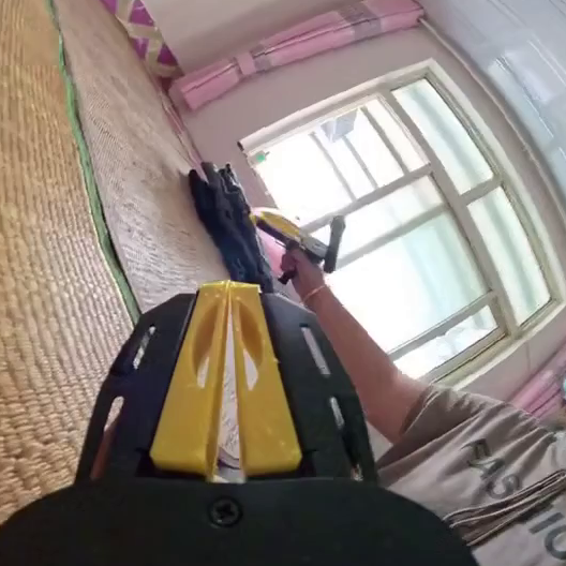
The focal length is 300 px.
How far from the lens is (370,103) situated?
6.111ft

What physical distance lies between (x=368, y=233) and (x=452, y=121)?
1100 millimetres

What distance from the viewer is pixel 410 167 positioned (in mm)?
1822

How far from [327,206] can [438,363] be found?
120.7cm

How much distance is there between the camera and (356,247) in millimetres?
1820

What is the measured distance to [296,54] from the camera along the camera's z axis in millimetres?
1683

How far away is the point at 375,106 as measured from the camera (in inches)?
73.19

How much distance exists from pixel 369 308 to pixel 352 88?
1415 mm

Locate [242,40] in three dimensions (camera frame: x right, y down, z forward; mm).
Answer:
(-216, -1698, 1694)

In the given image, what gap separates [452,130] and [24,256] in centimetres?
241.7

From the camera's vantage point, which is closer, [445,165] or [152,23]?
[152,23]

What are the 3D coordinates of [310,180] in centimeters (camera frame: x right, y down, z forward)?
(18.5, -64.2, 184.9)

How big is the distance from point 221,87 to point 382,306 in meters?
1.725

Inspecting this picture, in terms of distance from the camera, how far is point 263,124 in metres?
1.742

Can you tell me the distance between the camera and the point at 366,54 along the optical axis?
68.29 inches

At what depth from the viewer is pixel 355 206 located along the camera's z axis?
1.819 metres

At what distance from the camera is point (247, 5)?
1.420 meters

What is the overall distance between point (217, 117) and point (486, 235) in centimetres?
191.3

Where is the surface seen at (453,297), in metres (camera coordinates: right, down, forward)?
(1.092, 0.093, 1.779)

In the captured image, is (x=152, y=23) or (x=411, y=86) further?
(x=411, y=86)
